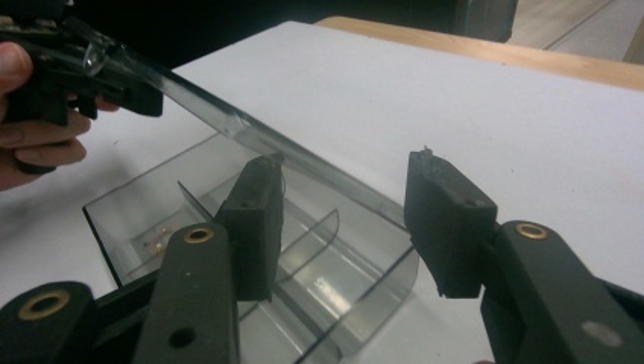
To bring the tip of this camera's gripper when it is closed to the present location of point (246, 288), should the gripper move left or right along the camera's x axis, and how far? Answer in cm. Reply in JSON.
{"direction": "left", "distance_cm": 2.7}

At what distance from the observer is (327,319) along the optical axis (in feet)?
0.59

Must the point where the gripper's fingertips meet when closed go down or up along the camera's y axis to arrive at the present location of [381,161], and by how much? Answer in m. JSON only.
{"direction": "up", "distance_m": 0.023}

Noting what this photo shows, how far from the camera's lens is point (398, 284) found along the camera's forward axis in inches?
6.43

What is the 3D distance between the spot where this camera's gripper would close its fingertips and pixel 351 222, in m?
0.12

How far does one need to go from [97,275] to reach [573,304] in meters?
0.27

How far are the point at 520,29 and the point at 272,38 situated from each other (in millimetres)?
2090

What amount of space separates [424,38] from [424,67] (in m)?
0.14

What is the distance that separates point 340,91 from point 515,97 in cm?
17.6

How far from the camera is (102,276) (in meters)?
0.23

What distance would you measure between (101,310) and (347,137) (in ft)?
0.86

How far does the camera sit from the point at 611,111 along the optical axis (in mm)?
276

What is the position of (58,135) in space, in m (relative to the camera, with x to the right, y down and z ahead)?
(-0.200, -0.035, 0.249)

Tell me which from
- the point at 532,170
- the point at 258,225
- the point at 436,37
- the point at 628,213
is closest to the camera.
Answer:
the point at 258,225

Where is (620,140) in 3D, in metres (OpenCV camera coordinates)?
(0.227, -0.032, 0.249)

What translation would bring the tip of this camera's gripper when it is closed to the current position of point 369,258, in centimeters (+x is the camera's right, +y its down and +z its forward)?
(2.1, 4.1, 9.4)

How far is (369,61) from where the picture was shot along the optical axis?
427 mm

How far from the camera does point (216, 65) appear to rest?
19.54 inches

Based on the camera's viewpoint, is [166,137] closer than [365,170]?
No

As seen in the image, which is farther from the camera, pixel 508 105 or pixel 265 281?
pixel 508 105

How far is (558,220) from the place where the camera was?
0.675 feet

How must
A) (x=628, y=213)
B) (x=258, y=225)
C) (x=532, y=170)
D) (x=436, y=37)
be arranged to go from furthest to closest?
(x=436, y=37) > (x=532, y=170) > (x=628, y=213) > (x=258, y=225)

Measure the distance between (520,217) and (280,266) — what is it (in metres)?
0.16

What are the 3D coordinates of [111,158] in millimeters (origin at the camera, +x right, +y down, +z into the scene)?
(-219, -24, 343)

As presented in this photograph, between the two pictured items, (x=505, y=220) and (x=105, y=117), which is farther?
(x=105, y=117)

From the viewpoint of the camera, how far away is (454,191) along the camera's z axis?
80 millimetres

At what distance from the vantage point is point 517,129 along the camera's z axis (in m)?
0.28
